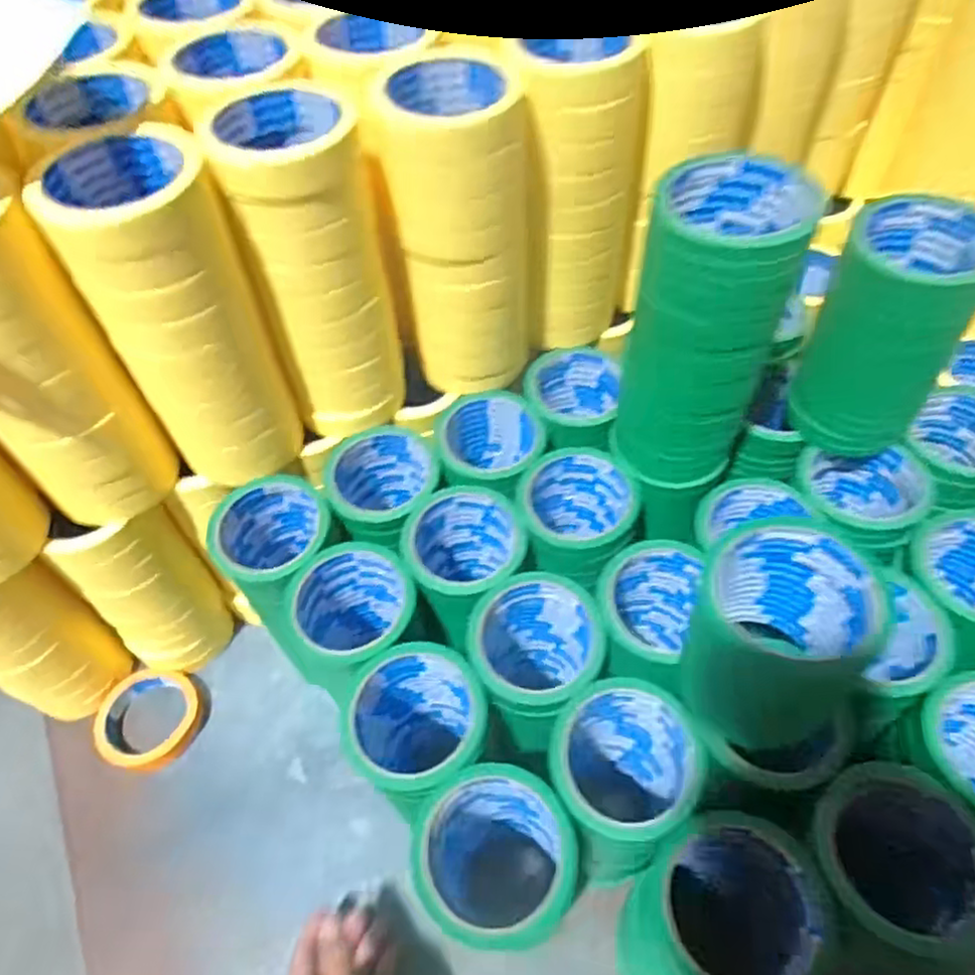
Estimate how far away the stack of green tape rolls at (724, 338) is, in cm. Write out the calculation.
Edge pixels: (761, 155), (638, 476)
True span ~ 23.7 cm
Span in pixels = sqrt((761 - 638)**2 + (476 - 155)**2) = 344 px
Focal length ~ 690 px
Distance from the camera = focal length * true span / span in pixels = 690 * 23.7 / 344 = 47.5 cm
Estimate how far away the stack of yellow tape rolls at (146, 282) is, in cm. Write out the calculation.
Edge pixels: (93, 139), (262, 476)
True span ~ 26.8 cm
Span in pixels = sqrt((262 - 93)**2 + (476 - 139)**2) = 377 px
Distance from the camera = focal length * true span / span in pixels = 690 * 26.8 / 377 = 49.1 cm
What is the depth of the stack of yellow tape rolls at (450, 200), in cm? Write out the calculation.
Edge pixels: (435, 49), (505, 387)
True span ~ 26.8 cm
Span in pixels = sqrt((505 - 435)**2 + (387 - 49)**2) = 345 px
Distance from the camera = focal length * true span / span in pixels = 690 * 26.8 / 345 = 53.6 cm
